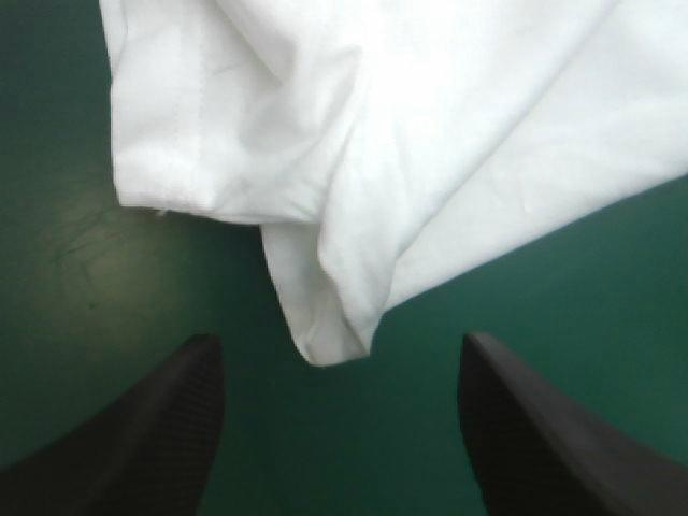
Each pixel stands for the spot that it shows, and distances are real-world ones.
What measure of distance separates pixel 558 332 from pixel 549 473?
0.112m

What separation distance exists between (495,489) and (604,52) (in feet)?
0.406

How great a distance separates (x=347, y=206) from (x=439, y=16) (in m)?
0.057

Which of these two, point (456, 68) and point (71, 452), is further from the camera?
point (456, 68)

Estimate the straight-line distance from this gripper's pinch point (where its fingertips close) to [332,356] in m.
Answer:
0.041

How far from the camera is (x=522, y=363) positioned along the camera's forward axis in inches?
3.97

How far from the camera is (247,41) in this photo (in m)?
0.148

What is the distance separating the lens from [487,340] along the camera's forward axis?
112 mm

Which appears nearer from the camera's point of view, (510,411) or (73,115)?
(510,411)

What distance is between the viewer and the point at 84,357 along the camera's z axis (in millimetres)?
170

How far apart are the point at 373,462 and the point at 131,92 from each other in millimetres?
140

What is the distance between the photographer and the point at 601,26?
0.153 m

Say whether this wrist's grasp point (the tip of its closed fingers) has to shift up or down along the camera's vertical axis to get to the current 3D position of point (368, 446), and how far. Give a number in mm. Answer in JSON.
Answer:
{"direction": "down", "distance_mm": 41}

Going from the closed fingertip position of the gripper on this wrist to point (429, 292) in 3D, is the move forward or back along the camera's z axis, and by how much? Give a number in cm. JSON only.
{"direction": "forward", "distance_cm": 5.3}

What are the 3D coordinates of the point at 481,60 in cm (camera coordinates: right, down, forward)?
(3.7, -4.5, 14.0)

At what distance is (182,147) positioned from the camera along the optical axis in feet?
0.491

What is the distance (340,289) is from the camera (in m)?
0.135

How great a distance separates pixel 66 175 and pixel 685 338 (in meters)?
0.205

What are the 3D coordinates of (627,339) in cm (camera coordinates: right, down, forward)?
(9.6, 3.6, 17.9)

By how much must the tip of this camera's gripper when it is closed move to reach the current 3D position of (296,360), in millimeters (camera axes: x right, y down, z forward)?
(-16, 11, 53)

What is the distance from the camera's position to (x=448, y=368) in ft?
0.583

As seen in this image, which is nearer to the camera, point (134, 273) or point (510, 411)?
point (510, 411)

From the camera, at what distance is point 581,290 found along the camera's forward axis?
175 mm

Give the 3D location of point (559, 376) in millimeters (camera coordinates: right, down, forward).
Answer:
(74, 49, 181)

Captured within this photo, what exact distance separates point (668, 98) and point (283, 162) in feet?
0.379
